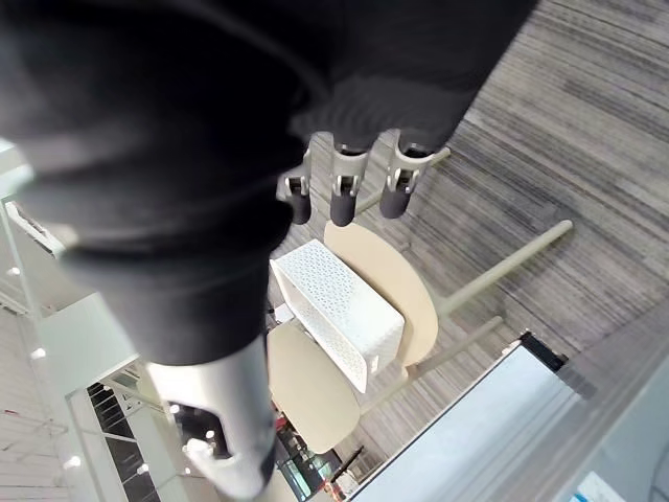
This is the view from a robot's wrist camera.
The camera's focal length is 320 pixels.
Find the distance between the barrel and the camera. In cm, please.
not found
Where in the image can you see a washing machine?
can't see any washing machine
At which pixel can you see the basket, and how far away, in cm?
<340, 307>, 77.2 cm
Please report the distance between the lens and the surface at <364, 243>. In cm, please.
74.8
